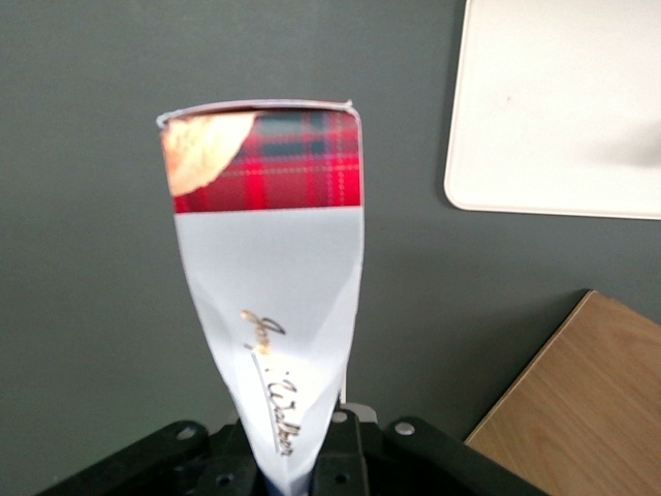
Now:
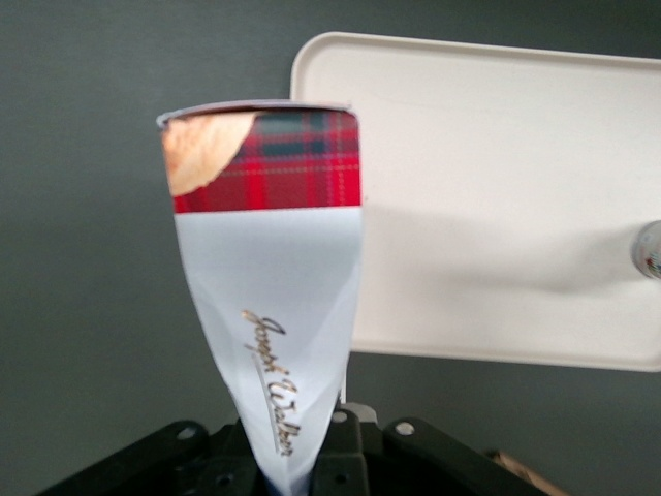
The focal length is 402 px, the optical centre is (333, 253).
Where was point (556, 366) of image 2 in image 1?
[639, 223]
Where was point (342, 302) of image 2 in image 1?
moved
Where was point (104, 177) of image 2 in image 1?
[319, 87]
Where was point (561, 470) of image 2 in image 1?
[636, 303]
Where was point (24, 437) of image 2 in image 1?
hidden
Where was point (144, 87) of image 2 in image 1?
[352, 17]
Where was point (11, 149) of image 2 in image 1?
[253, 68]
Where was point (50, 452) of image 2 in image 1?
hidden
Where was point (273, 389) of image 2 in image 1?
moved
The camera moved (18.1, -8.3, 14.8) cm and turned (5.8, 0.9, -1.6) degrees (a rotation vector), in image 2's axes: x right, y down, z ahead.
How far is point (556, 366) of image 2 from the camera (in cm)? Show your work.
In image 1: (639, 223)
Lens distortion: small
With the camera's turn undone = (639, 223) rotated by (-5.8, -0.9, 1.6) degrees = (629, 272)
Disparity in y = 272 - 366 = -94 px
Pixels from centre = 272 - 253 = 19 px
Depth = (focal length · move down - pixels from centre · move ahead) / disparity = (402 · (-8.3) - 19 · 14.8) / (-94) = (-3336.6 - 281.2) / (-94) = -3617.8 / (-94) = 38.5 cm
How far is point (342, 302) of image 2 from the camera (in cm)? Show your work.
In image 1: it moved, so can't triangulate
Depth ≈ 8.6 cm
